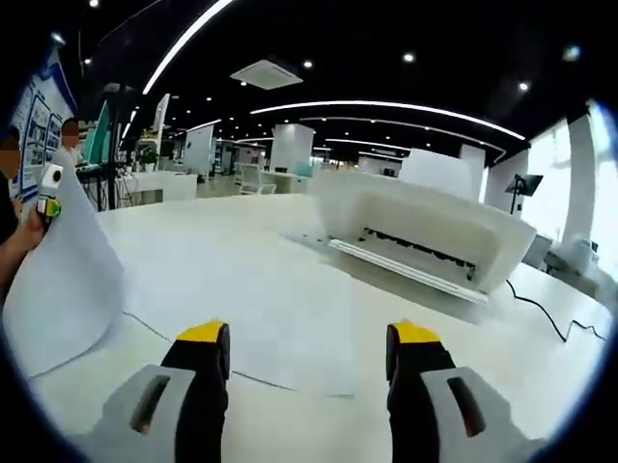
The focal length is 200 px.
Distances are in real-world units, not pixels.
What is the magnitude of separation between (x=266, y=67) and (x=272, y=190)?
2.094 meters

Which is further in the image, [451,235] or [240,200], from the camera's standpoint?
[240,200]

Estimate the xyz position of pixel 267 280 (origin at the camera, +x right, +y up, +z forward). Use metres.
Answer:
(-0.050, -0.057, 0.246)

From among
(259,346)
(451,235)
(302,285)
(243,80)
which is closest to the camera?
(259,346)

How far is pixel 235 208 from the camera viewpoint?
1.904ft

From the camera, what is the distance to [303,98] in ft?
12.593

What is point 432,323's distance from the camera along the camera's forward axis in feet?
0.619

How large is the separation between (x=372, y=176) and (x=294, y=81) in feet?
11.438

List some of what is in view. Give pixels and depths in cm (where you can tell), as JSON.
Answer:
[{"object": "white printer", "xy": [420, 231], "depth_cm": 32.2}, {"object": "raised sheet", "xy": [62, 281]}, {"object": "black cable", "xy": [550, 318]}, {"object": "flat sheets", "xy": [279, 323], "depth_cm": 17.6}]

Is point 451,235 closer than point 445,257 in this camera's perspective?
Yes

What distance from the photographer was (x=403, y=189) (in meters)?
0.278

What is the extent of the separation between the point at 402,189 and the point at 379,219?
9.2 centimetres

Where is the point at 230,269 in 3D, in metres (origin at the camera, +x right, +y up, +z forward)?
(-0.103, -0.046, 0.253)

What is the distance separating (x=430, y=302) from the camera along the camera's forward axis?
0.760 feet

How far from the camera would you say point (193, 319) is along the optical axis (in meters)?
0.155

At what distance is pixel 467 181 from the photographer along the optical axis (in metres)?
0.444

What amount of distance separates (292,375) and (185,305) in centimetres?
12.5

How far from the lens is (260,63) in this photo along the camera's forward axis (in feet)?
6.861
